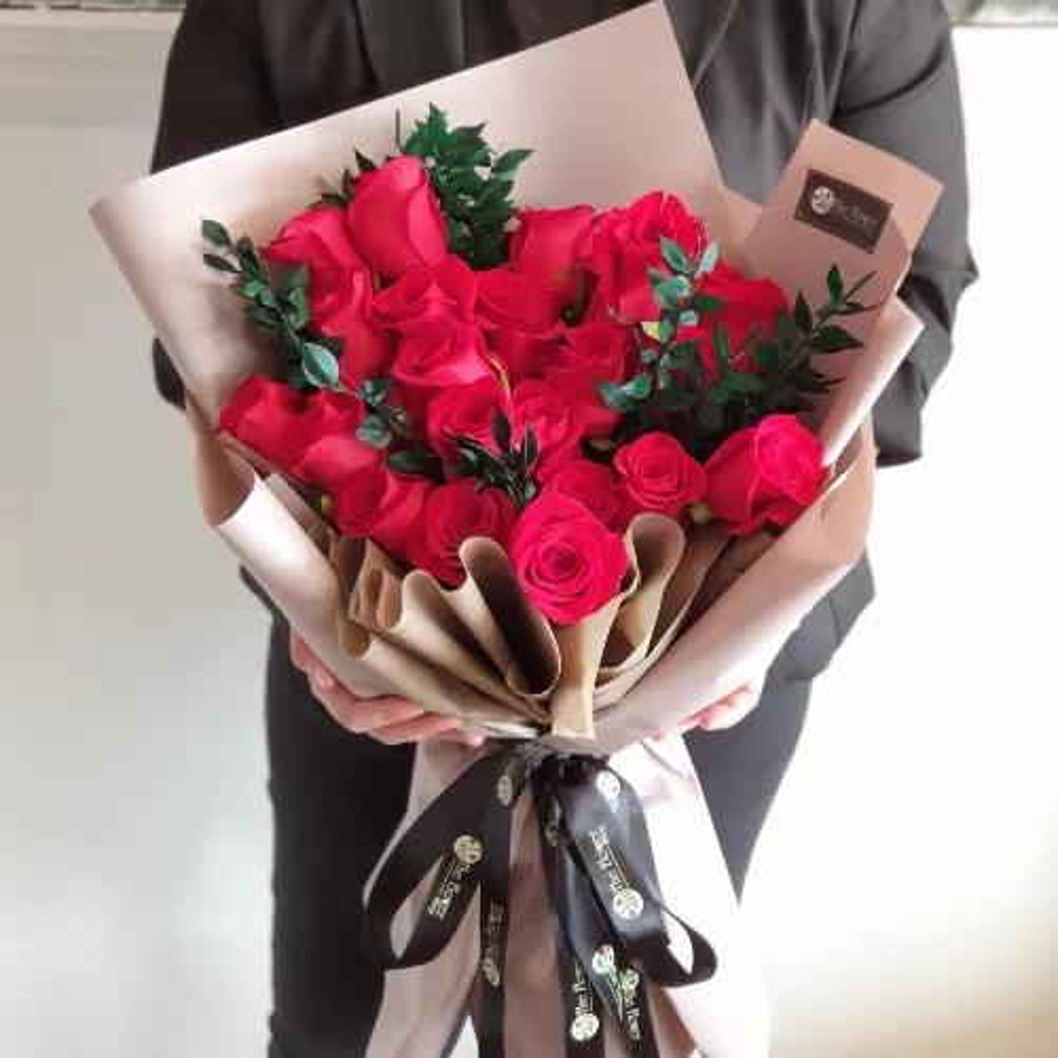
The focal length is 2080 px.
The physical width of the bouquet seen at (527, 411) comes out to 13.8 inches.
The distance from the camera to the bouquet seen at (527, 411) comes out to 43.6 inches.
